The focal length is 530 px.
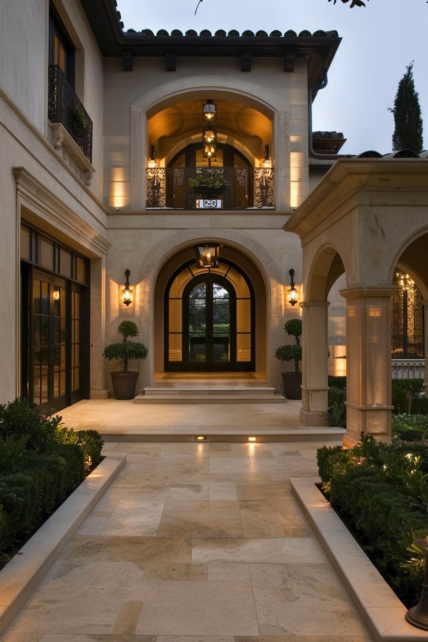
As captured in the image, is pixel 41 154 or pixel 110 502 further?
pixel 41 154

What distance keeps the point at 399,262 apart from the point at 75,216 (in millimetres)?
6430

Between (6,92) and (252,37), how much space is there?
8.75 meters

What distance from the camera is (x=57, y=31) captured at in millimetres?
11031

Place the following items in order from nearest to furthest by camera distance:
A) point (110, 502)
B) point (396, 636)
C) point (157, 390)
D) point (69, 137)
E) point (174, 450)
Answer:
point (396, 636)
point (110, 502)
point (174, 450)
point (69, 137)
point (157, 390)

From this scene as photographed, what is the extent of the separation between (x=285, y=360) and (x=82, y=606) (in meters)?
10.4

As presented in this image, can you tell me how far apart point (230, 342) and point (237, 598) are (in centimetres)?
1513

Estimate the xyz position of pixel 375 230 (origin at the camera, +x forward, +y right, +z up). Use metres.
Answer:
(7.05, 2.13, 1.19)

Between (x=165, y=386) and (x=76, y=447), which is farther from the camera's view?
(x=165, y=386)

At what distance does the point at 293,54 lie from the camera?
47.0 ft

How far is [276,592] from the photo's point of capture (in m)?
3.80

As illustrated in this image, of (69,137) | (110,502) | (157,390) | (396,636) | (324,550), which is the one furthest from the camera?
(157,390)

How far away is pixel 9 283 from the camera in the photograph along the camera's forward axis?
25.0 feet

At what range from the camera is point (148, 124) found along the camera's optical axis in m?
15.5

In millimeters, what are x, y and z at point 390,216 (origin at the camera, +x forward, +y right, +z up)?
(7070, 2344, 1392)

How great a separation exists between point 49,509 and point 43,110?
685 centimetres

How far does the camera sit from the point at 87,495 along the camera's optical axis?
5.63m

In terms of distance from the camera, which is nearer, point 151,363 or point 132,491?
point 132,491

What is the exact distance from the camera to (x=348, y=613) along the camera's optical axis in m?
3.49

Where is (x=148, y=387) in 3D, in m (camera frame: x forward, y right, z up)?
(13.82, -1.70, -1.73)

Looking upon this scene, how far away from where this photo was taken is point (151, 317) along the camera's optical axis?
14.3m

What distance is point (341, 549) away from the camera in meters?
4.29

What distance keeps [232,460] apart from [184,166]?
1155 cm
